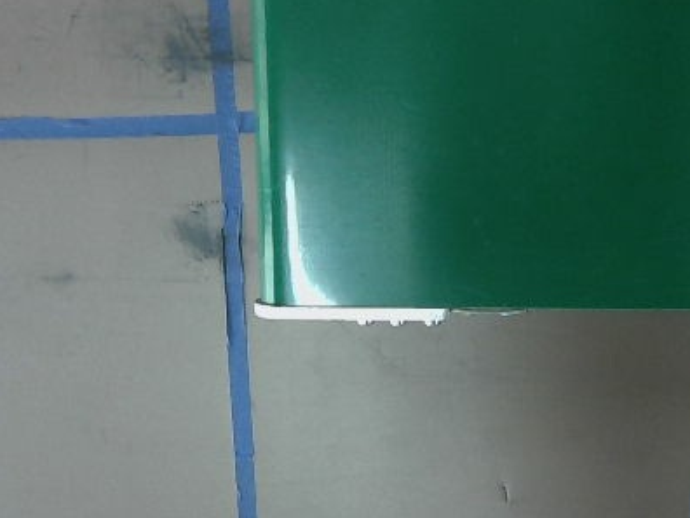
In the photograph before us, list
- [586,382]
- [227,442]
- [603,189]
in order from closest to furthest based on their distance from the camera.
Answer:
[603,189] < [586,382] < [227,442]

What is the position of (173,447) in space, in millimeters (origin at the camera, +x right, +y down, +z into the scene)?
(-90, 100, 435)

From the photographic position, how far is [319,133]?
0.326 metres

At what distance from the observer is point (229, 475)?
0.434 m

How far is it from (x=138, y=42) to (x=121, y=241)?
9.8 centimetres

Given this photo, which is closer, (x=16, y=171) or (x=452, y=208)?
(x=452, y=208)

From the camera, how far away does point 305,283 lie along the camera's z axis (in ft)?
1.096

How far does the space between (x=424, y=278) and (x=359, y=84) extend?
3.20 inches

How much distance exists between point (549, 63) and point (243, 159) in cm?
16.1

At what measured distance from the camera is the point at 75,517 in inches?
17.70

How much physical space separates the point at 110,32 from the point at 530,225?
0.735 ft

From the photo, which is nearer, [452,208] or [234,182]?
[452,208]

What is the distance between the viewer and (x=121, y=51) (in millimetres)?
401

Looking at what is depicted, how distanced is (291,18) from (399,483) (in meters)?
0.241

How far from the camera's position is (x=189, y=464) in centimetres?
43.6

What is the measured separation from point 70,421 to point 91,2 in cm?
21.3

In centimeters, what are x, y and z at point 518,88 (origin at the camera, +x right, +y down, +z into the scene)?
(6.8, -6.7, 31.4)

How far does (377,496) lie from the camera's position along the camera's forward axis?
42.5 centimetres

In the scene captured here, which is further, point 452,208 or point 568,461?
point 568,461

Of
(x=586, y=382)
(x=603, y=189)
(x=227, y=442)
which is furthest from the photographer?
(x=227, y=442)

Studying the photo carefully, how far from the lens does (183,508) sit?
17.35 inches

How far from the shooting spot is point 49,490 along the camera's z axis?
0.449m

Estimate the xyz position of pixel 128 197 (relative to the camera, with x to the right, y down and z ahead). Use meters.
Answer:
(-0.107, -0.030, 0.414)
